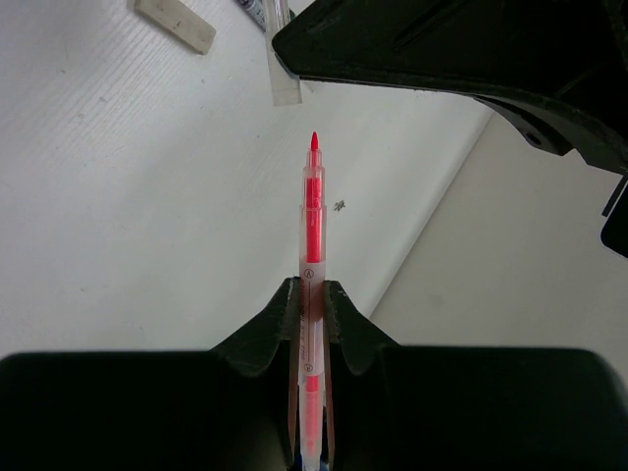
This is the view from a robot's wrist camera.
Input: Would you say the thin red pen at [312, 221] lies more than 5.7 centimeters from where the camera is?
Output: yes
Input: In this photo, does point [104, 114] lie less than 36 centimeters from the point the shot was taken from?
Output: yes
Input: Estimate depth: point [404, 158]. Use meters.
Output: Depth: 0.574 meters.
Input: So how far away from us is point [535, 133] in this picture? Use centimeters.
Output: It's about 15.2 centimeters away.
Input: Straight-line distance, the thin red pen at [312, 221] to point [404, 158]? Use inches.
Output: Around 18.6 inches.
